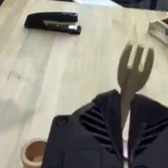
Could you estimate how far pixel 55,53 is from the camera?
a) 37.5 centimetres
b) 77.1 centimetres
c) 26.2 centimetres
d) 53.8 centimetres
b

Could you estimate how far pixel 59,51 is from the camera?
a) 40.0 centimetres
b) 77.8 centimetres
b

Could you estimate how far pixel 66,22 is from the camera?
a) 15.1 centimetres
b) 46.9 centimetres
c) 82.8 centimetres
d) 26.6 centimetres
c

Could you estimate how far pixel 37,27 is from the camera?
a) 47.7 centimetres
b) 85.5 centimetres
b

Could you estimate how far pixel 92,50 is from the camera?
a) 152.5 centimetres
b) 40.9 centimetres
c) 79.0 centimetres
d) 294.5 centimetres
c

